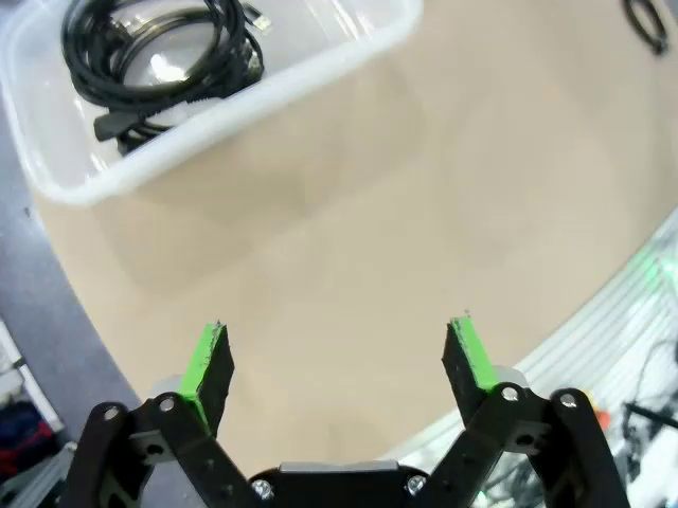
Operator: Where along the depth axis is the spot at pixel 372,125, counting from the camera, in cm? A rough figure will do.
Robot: 37 cm
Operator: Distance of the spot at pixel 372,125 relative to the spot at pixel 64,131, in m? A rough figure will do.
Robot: 0.31 m
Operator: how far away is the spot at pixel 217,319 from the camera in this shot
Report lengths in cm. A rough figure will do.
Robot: 35 cm
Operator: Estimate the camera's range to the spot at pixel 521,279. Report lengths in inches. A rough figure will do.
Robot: 16 in
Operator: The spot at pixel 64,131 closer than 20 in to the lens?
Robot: yep
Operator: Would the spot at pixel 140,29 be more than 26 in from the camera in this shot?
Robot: nope
